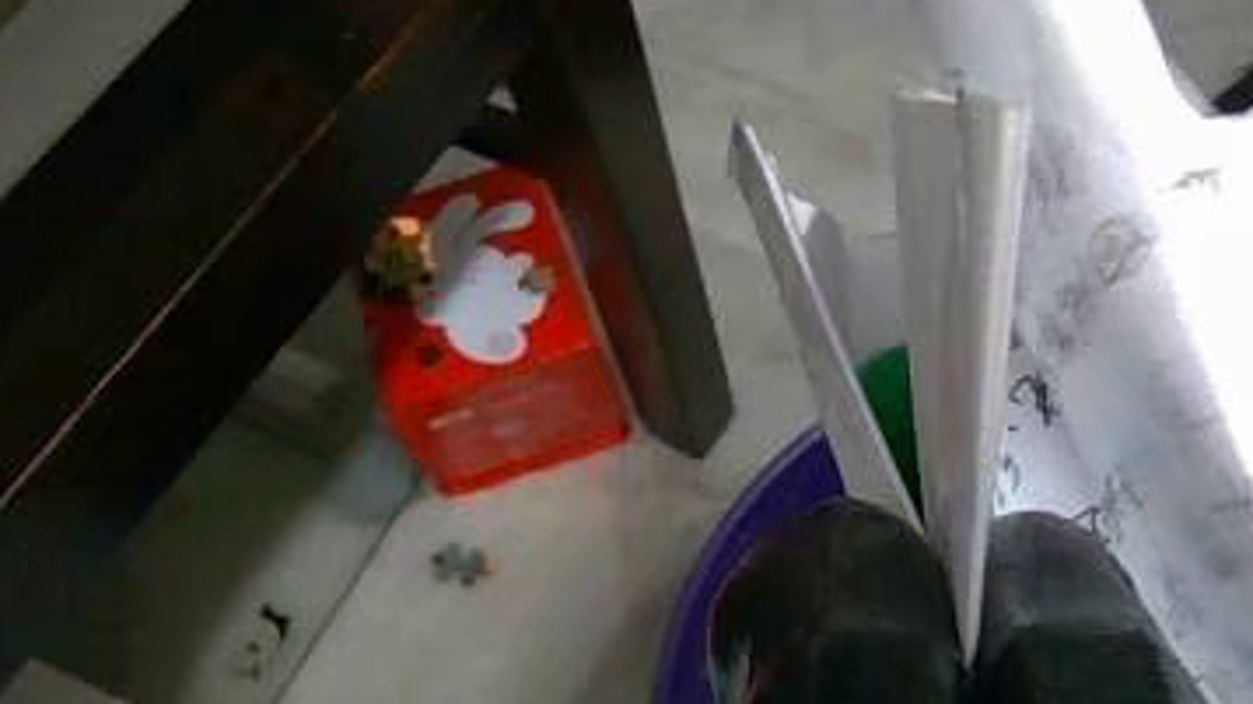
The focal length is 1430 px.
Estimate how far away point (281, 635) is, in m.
0.781
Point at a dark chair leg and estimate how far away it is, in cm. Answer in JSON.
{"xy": [582, 85], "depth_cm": 51.1}
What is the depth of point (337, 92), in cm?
38.2
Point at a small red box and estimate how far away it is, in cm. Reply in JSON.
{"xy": [498, 383], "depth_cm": 72.2}
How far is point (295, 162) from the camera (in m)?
0.376
